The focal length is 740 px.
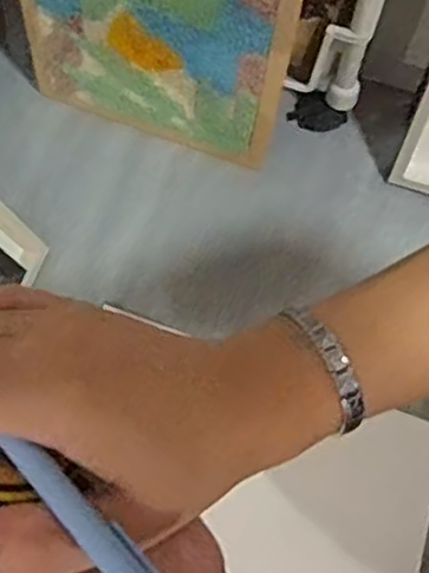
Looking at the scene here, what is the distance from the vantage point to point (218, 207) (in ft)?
2.641

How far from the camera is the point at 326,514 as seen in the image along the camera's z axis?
0.720 m

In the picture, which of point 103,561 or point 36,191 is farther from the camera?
point 36,191

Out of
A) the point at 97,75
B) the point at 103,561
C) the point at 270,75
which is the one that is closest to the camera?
the point at 103,561

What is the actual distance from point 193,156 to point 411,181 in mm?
241

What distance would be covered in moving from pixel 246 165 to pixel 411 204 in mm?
183

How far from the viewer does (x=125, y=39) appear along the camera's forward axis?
707 millimetres

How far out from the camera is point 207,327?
30.43 inches

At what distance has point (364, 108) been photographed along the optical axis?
88.8 centimetres

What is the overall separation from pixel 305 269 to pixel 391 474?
21.1 centimetres

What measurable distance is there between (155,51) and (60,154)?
0.512 ft

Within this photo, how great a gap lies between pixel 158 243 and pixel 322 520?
0.312 m

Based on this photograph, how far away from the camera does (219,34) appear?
65.7 centimetres

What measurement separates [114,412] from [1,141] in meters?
0.578

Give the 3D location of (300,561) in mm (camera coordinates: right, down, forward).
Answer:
(75, 242, 708)

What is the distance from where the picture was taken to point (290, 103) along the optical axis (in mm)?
841

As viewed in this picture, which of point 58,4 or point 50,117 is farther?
point 50,117

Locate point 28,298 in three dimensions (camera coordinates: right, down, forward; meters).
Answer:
(-0.076, 0.005, 0.302)

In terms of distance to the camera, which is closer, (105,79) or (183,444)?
(183,444)

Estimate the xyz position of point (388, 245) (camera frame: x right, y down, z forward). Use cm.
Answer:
(18.5, -4.6, 80.7)

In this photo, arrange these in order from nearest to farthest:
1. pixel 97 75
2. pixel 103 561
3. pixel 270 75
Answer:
pixel 103 561 < pixel 270 75 < pixel 97 75

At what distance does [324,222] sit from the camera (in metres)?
0.815

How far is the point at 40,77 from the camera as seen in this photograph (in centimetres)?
82.3
